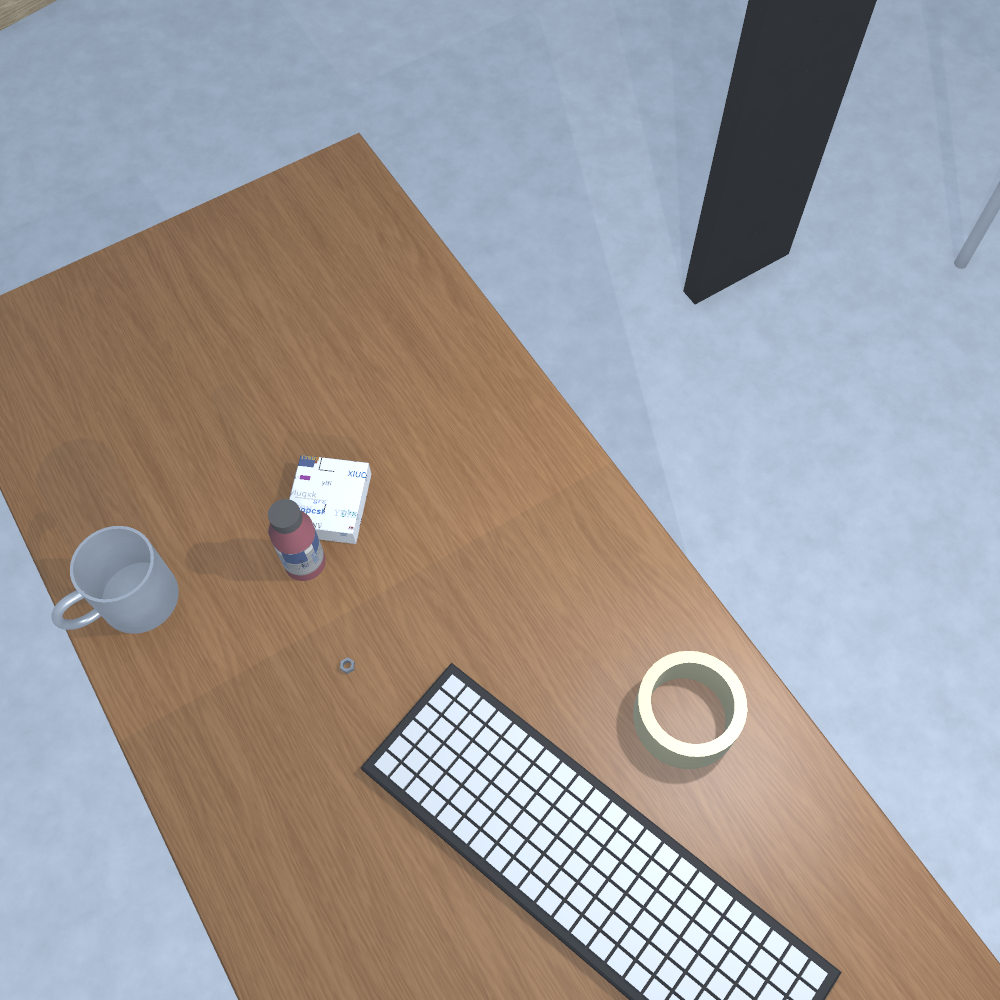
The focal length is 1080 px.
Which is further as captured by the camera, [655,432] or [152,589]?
[655,432]

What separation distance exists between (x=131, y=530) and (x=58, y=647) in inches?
45.37

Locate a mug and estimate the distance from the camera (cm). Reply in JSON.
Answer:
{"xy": [116, 575], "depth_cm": 109.4}

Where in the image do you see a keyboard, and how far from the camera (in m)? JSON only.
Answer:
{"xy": [585, 857], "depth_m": 0.953}

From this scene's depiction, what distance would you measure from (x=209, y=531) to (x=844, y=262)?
5.888 ft

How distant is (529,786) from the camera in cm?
98.4

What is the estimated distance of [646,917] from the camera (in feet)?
3.05

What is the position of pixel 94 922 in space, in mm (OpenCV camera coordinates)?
(-685, 713, 1821)

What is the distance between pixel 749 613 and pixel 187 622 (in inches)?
49.73

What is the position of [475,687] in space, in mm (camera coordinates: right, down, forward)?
(-23, 179, 1027)

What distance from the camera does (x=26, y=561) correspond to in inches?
83.61

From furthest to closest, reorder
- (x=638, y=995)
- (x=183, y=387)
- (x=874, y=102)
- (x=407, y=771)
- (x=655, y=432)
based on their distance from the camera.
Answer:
(x=874, y=102)
(x=655, y=432)
(x=183, y=387)
(x=407, y=771)
(x=638, y=995)

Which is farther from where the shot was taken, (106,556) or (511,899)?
(106,556)

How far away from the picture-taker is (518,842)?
95.9cm

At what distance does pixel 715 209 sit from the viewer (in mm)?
2119

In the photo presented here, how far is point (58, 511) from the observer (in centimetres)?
113.2

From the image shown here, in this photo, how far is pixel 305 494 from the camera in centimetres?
110.8

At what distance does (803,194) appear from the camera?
2257mm

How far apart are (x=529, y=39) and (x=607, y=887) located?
2.38m
